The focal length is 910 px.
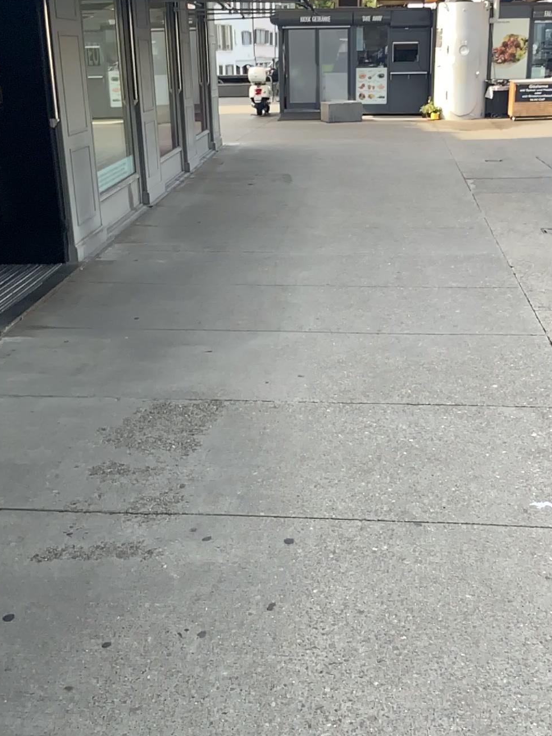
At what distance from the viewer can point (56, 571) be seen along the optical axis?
2.92 metres

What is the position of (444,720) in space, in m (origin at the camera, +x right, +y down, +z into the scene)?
(0.41, 0.86, 2.21)

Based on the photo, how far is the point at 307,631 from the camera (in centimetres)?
258

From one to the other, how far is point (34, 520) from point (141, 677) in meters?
1.04

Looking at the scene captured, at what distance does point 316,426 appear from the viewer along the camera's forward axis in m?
4.01

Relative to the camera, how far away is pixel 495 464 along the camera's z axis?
360cm

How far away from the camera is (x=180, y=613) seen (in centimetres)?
268

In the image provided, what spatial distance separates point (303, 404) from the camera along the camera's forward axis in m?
4.24

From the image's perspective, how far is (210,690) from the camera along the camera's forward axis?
2.34m

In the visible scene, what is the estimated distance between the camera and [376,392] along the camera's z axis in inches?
171

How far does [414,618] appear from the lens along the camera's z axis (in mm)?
2633

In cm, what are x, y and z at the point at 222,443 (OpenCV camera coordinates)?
(-22, 32, 387)

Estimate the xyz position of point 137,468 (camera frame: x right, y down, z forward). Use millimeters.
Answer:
(-551, 403, 3655)
